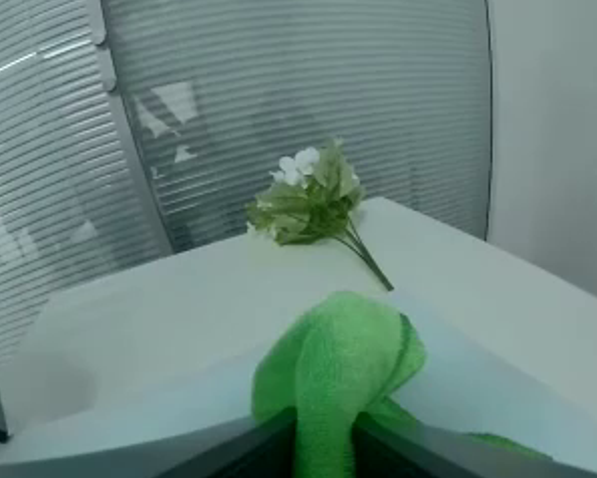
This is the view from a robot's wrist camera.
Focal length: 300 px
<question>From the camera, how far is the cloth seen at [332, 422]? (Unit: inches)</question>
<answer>4 in</answer>
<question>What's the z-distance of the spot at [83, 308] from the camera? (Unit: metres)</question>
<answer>0.38 m</answer>
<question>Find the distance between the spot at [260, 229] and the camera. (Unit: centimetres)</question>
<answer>46 cm</answer>
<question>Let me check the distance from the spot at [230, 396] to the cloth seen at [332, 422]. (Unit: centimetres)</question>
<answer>14 cm</answer>
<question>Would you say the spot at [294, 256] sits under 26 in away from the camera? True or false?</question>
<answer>true</answer>
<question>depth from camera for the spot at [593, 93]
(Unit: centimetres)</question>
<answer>62 cm</answer>
